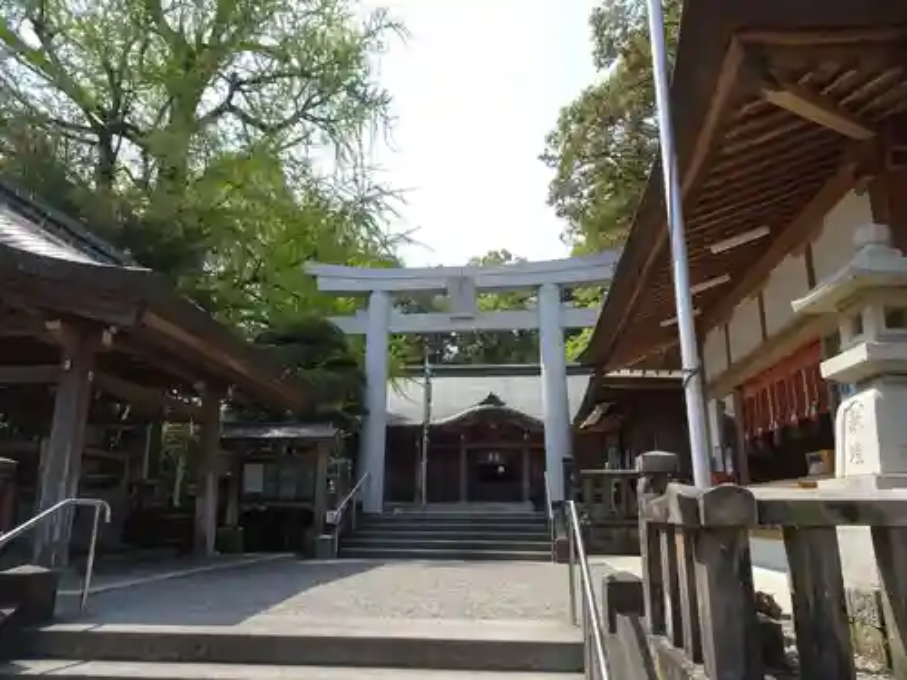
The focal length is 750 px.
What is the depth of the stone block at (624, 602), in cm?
448.8
